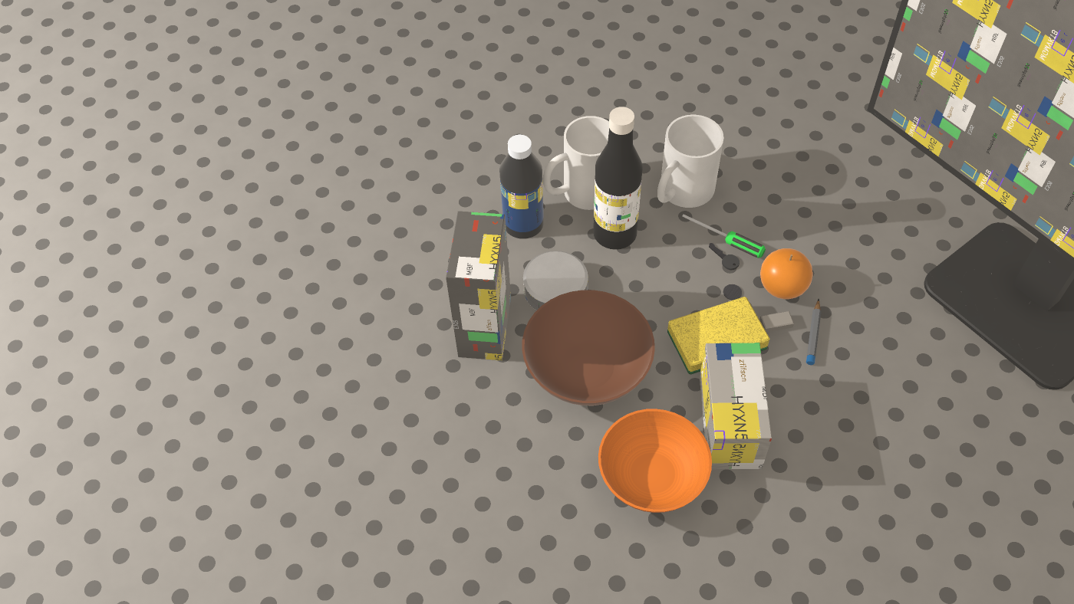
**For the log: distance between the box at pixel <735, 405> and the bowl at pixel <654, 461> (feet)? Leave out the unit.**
0.4

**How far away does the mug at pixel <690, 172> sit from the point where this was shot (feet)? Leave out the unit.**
5.0

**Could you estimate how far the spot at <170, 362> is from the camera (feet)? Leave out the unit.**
4.8

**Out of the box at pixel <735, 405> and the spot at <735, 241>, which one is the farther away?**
spot at <735, 241>

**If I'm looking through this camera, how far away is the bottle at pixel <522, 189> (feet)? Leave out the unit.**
4.8

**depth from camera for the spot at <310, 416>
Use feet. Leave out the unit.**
4.6

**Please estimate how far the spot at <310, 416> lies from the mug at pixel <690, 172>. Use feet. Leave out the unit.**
1.9

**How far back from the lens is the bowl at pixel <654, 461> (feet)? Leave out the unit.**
4.5

